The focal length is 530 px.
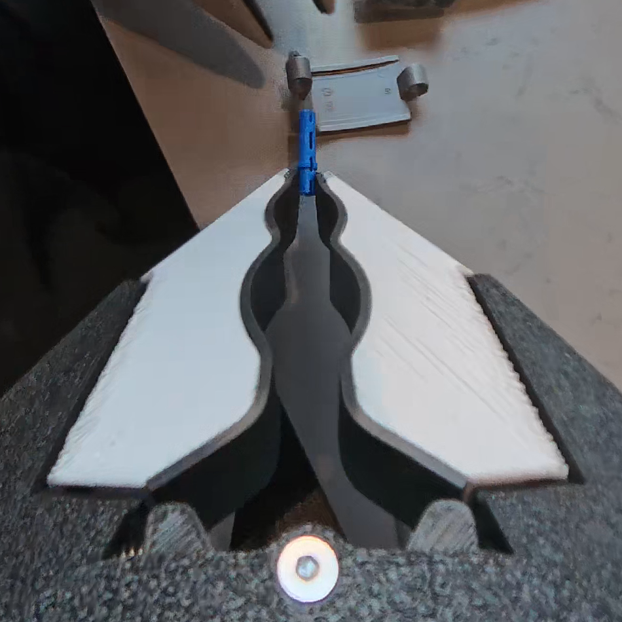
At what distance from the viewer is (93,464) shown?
0.227 ft

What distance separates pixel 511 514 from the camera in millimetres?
65

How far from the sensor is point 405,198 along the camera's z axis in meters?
0.167

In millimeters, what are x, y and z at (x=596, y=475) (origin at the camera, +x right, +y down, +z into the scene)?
(35, 19, 68)

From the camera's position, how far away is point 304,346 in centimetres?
16.2

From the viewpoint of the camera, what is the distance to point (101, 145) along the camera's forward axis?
339 millimetres

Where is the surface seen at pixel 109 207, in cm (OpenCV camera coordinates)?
(-12.8, -6.9, 33.0)

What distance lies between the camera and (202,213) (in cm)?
16.5

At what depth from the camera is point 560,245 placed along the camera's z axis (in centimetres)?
16.7

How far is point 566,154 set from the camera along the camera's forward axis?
0.557 feet

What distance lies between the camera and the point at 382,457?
73 mm
